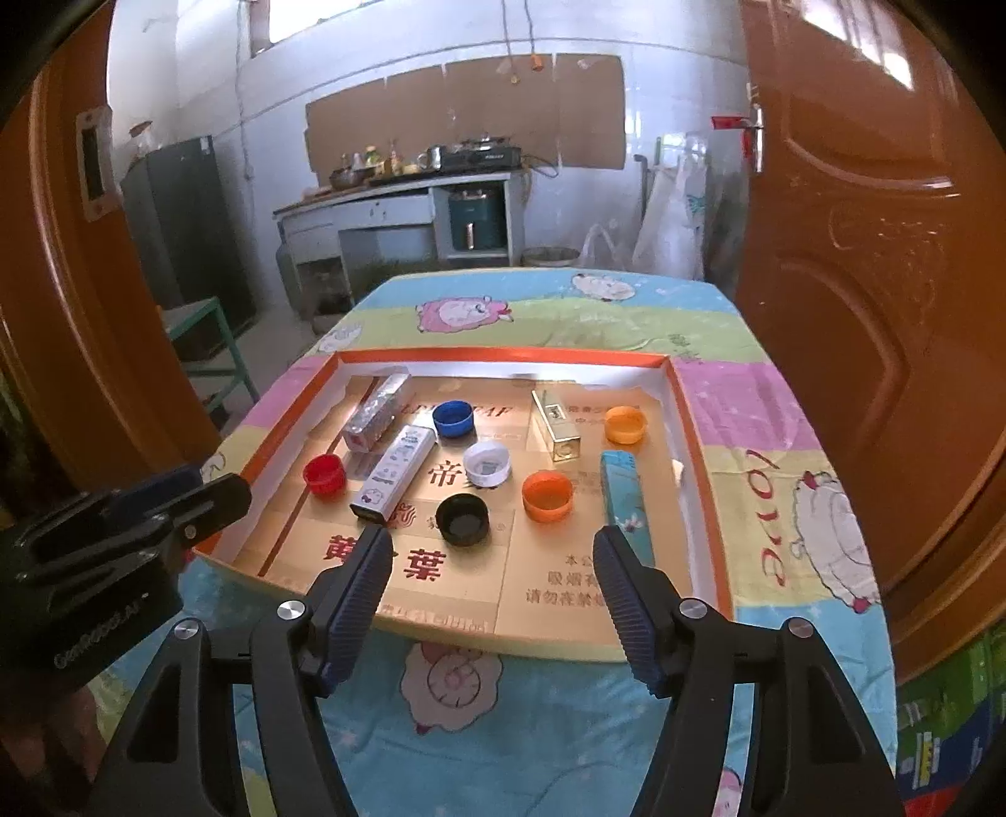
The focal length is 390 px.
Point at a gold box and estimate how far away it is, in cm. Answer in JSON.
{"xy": [557, 425], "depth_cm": 25.5}
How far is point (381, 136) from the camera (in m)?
1.624
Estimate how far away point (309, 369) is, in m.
0.381
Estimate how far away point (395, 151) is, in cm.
167.1
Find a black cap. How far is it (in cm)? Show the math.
Location: (463, 519)
Edges: (436, 527), (489, 514)
Size in the image = √((489 - 436)² + (527 - 514)²) = 55 px
True size ≈ 3.1 cm
Distance from the camera = focal length · true size / size in the image = 390 · 3.1 / 55 = 22.0 cm
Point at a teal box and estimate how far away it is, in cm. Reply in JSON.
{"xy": [626, 500], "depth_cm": 21.2}
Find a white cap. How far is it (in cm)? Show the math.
Location: (486, 462)
Edges: (482, 441), (492, 488)
Size in the image = √((492 - 482)² + (488 - 441)²) = 48 px
True size ≈ 3.2 cm
Distance from the camera = focal length · true size / size in the image = 390 · 3.2 / 48 = 26.0 cm
